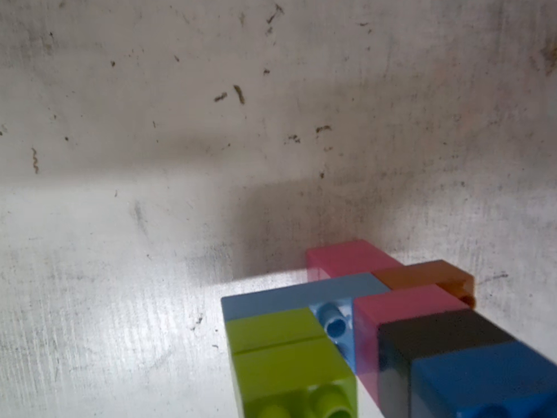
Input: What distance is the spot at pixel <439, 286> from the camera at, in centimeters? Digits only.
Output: 15.2
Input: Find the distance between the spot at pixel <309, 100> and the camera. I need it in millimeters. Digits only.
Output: 184
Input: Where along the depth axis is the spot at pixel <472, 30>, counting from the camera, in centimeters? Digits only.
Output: 19.7
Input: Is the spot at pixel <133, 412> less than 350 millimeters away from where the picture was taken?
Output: yep
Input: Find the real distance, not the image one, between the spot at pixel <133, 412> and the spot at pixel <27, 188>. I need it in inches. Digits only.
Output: 4.9
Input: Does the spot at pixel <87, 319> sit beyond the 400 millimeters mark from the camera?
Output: nope
